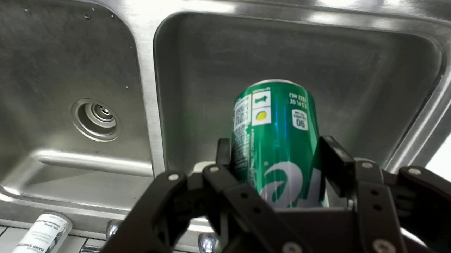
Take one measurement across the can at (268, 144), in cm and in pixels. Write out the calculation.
Real span ≈ 5.0 cm
Edge pixels: (232, 147), (318, 141)
Apparent span = √((318 - 232)² + (147 - 141)²) = 86 px
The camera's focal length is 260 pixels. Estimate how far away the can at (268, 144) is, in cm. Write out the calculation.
Depth = focal length · real span / apparent span = 260 · 5.0 / 86 = 15.1 cm
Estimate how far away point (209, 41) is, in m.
0.432
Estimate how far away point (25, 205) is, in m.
0.568
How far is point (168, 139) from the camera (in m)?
0.440
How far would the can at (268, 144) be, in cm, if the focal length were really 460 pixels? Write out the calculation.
Depth = focal length · real span / apparent span = 460 · 5.0 / 86 = 26.7 cm
